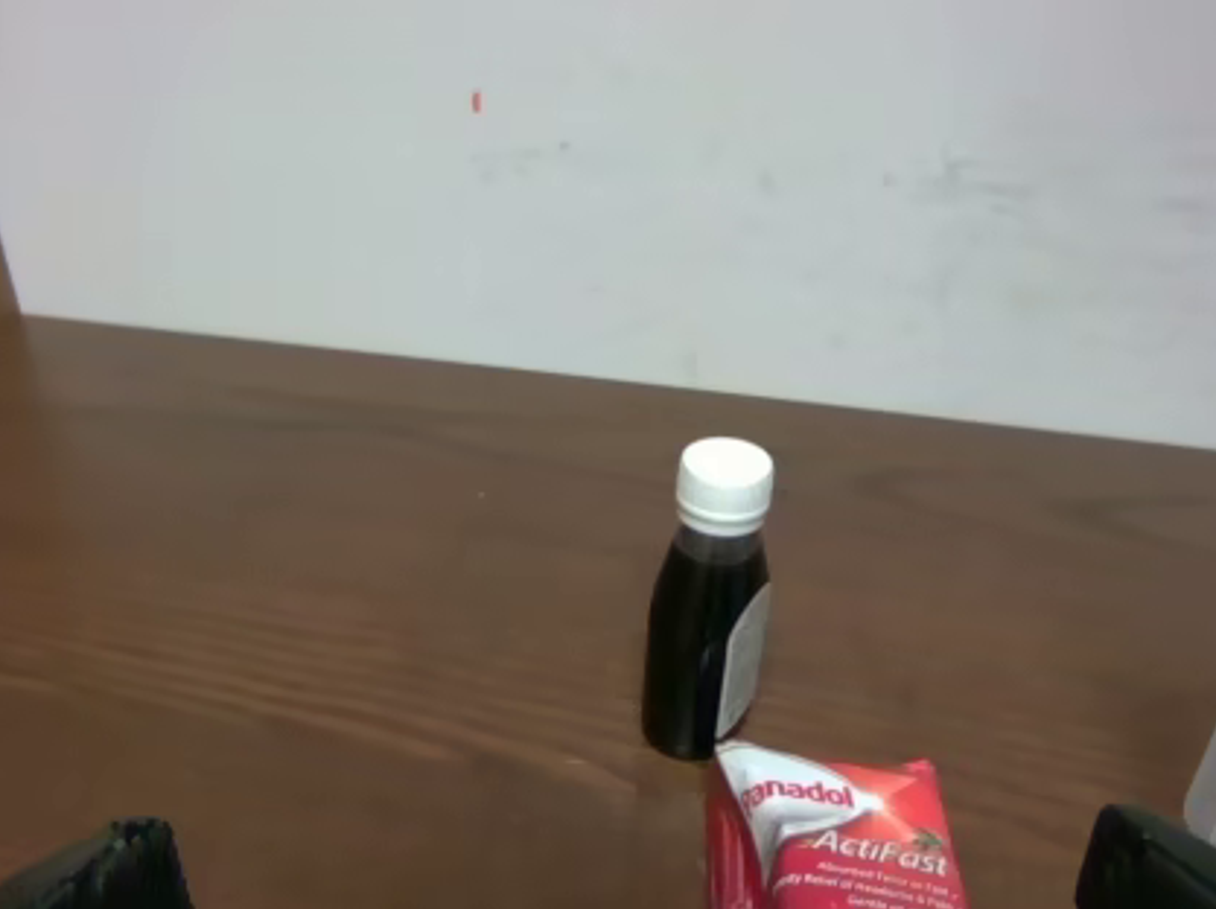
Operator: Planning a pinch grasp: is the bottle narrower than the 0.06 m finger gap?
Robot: Yes
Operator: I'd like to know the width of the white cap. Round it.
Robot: 0.03 m
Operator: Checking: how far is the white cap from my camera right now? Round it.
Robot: 0.29 m
